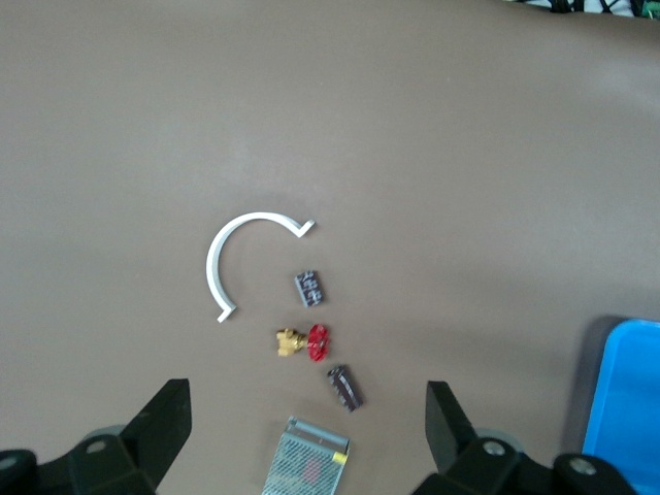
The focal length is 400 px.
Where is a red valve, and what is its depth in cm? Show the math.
Pixel: (320, 335)
Endpoints: (318, 324), (318, 361)
Size in the image = 361 − 324 = 37 px
Physical size ≈ 5.2 cm
Distance = focal length × physical size ÷ size in the image = 400 × 5.2 ÷ 37 = 56.2 cm
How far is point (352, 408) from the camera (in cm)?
57.3
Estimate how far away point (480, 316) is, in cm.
56.9
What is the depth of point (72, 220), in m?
0.622
